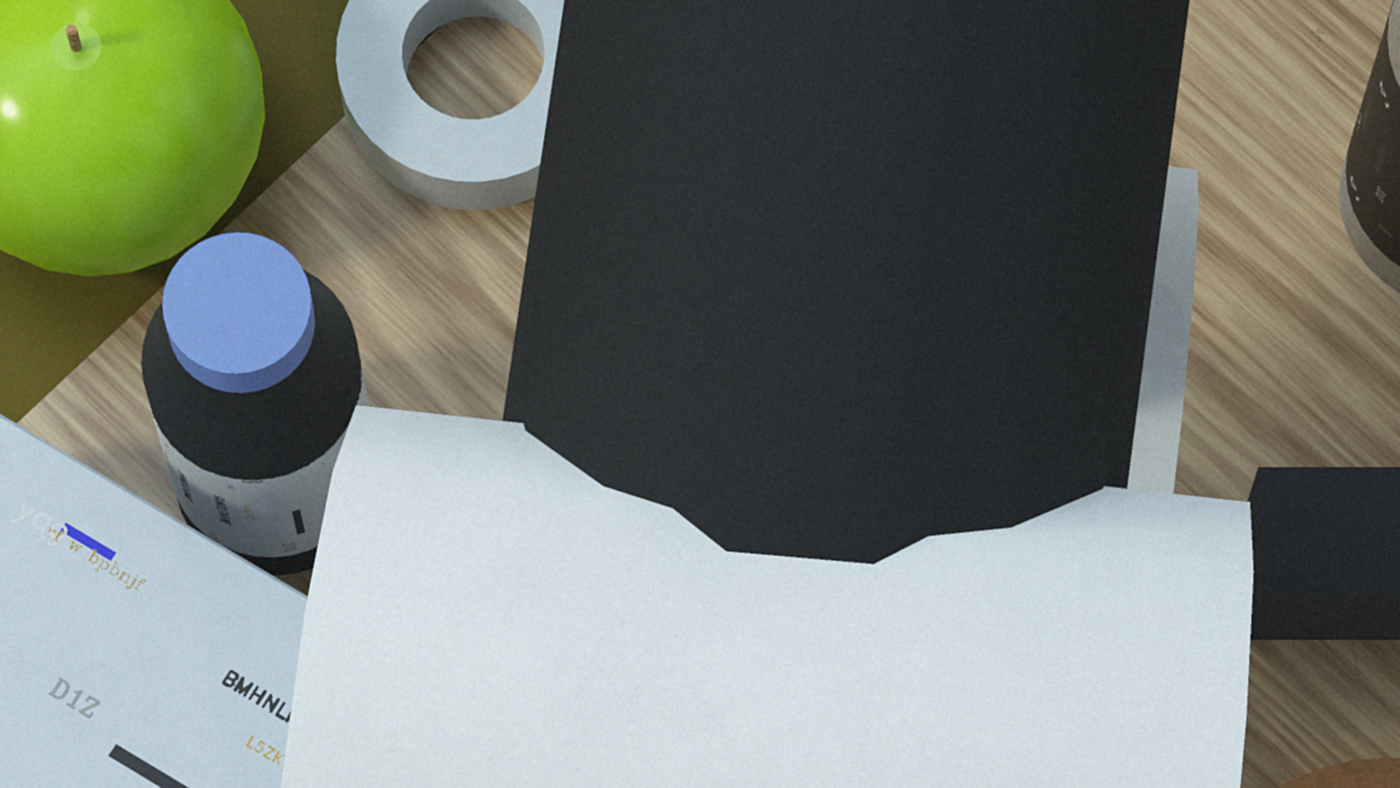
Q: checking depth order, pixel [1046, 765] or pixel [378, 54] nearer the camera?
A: Pixel [1046, 765].
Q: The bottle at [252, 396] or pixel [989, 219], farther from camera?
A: The bottle at [252, 396].
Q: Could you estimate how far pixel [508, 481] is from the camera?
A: 73.4 centimeters.
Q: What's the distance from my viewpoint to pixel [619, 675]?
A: 71.3 centimeters.
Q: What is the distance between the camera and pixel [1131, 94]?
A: 75.4 centimeters.
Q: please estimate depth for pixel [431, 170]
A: 132.0 centimeters.
